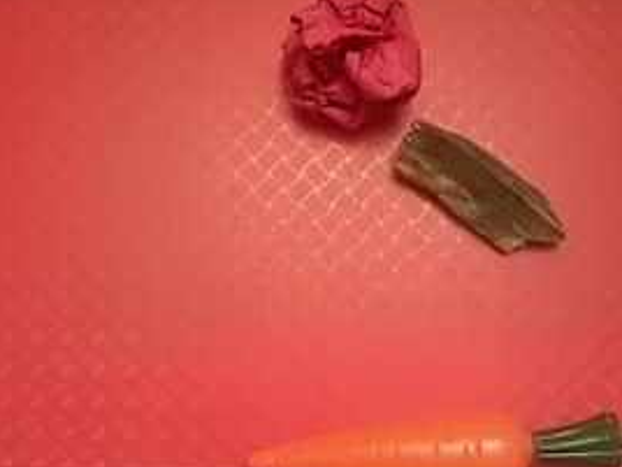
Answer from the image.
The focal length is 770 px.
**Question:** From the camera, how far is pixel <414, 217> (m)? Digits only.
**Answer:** 0.289

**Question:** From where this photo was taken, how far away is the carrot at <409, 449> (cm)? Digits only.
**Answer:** 25.5

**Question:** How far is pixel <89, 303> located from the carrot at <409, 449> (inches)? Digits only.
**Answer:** 5.1

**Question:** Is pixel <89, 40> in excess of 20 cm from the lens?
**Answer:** yes

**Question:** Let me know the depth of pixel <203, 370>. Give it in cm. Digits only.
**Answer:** 27.9

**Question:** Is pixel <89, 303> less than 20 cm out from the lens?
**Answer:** no

